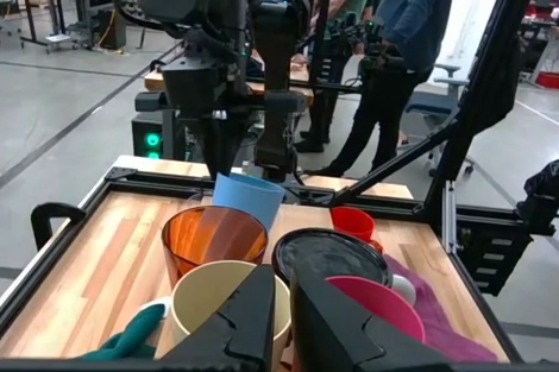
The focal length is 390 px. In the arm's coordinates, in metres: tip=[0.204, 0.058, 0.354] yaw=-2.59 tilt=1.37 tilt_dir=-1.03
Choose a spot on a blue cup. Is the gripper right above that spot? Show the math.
Blue cup: pixel (245, 194)
Spot straight below the gripper: below the image
Offset right in the image ≈ -0.009 m
Offset up in the image ≈ 0.275 m
Image right, in the arm's axes = (cos(yaw), sin(yaw)) = (cos(-2.59), sin(-2.59)) = (-0.852, -0.524)
Image up, in the arm's axes = (-sin(yaw), cos(yaw)) = (0.524, -0.852)
Move = offset right × image right + offset up × image up = -0.009 × (-0.852, -0.524) + 0.275 × (0.524, -0.852) = (0.152, -0.230) m
New position = tip + move = (0.204, 0.058) + (0.152, -0.230) = (0.356, -0.172) m
Length of the move = √(0.152² + (-0.230)²) = 0.276 m
Lined up (within 0.02 m)? 0.276 ≥ 0.02, so no
